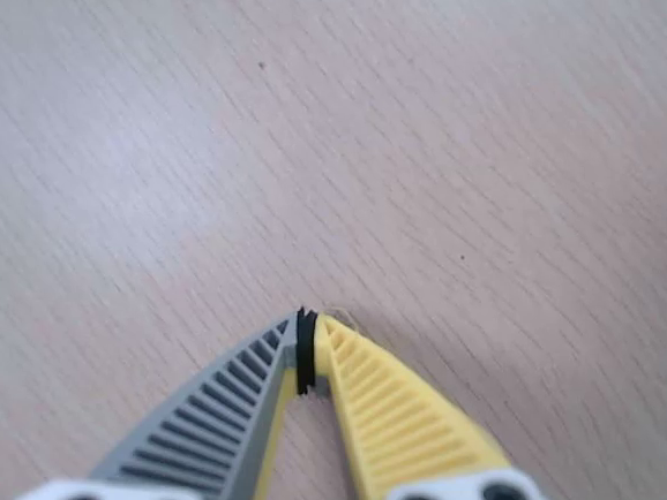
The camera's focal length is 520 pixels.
Query: Between the spot at pixel [481, 28] and the counter @ [495, 118], what's the distance (cm)?
Result: About 2.1 centimeters
Query: Can you tell how far the counter @ [495, 118] is from the camera (cm)?
Result: About 12.5 centimeters
Query: What distance separates the spot at pixel [185, 151] from the camera (cm)?
Result: About 13.1 centimeters
Query: How far apart, point to point, are the spot at pixel [495, 251] and the spot at pixel [59, 332] (cm)?
Result: About 11.3 centimeters
Query: If you measured straight from the spot at pixel [546, 427] to the spot at pixel [290, 270] with a ruler, what would you get (cm)?
Result: About 7.4 centimeters
